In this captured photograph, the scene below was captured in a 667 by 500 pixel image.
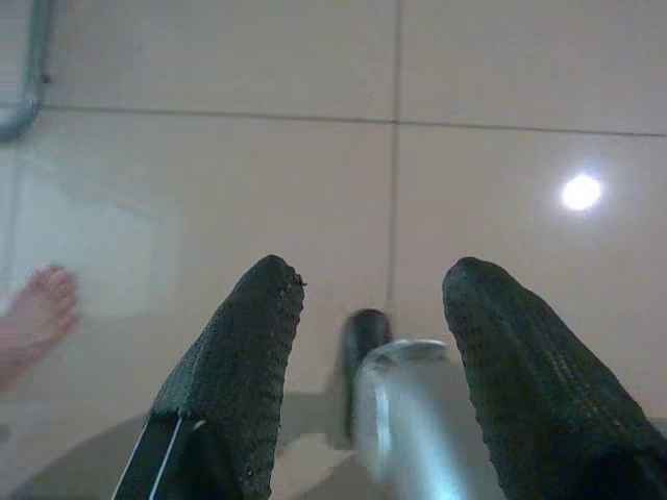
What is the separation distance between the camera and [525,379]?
67 millimetres

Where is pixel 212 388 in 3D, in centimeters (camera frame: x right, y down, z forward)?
(-1.9, 2.0, 6.1)

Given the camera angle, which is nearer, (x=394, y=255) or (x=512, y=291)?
(x=512, y=291)

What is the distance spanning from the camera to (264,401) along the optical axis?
7.1 centimetres

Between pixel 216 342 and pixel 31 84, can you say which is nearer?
pixel 216 342

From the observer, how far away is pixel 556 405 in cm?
6.1

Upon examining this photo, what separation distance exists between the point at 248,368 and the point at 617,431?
0.054 meters

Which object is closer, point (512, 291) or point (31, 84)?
point (512, 291)

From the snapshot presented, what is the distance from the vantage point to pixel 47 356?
627mm

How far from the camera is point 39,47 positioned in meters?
0.675

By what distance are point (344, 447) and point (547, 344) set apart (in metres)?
0.602

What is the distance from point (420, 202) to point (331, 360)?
276 mm

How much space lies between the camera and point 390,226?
64.6 cm

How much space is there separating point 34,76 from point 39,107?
0.051 metres

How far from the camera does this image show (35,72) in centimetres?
66.9

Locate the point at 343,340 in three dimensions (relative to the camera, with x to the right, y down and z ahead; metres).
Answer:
(0.009, 0.133, 0.623)

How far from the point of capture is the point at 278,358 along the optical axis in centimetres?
8.1

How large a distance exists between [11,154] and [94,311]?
289mm

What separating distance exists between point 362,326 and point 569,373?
1.782 feet

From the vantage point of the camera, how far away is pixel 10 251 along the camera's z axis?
2.086 ft

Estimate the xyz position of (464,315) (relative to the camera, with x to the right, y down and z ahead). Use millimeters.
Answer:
(28, 14, 91)
